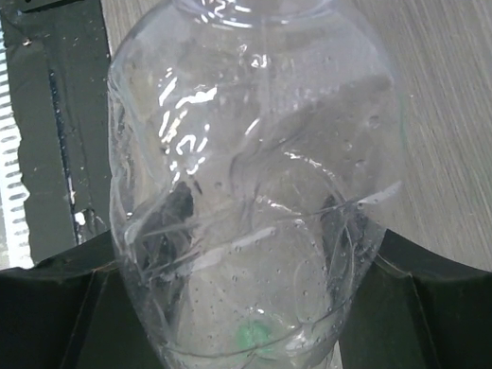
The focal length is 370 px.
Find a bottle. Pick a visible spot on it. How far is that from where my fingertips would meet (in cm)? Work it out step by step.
Where the fingertips would meet: at (256, 196), depth ≈ 14.9 cm
Bottle: at (239, 66), depth ≈ 34.1 cm
Ahead = object depth − fingertip depth = 34.1 − 14.9 = 19.2 cm
Right of the fingertips ≈ -1.9 cm
Down from the fingertips ≈ -9.6 cm
Total distance = √(ahead² + right² + down²) = √(19.2² + (-1.9)² + (-9.6)²) = 21.6 cm
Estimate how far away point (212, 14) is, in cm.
34.0
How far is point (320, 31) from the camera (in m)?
0.342
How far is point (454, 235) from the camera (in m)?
0.293
